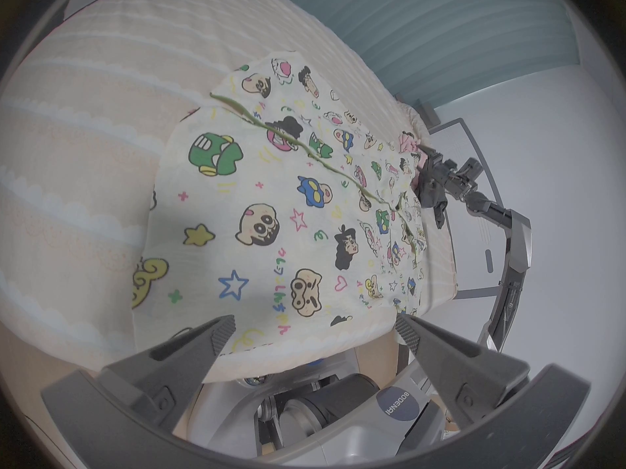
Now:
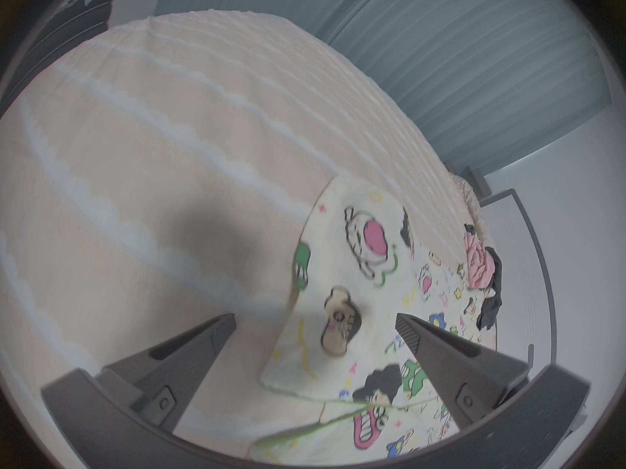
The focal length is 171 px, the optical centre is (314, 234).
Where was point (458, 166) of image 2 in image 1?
[408, 99]
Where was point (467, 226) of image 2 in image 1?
[405, 132]
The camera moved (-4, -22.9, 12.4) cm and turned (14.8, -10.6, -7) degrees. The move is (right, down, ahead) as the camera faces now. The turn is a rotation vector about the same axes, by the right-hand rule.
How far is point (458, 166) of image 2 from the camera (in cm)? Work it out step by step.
In image 1: (408, 99)
Lens distortion: too large to triangulate
Estimated depth ≈ 127.9 cm
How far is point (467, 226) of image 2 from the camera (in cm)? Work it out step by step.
In image 1: (405, 132)
Lens distortion: too large to triangulate
Estimated depth ≈ 63.2 cm
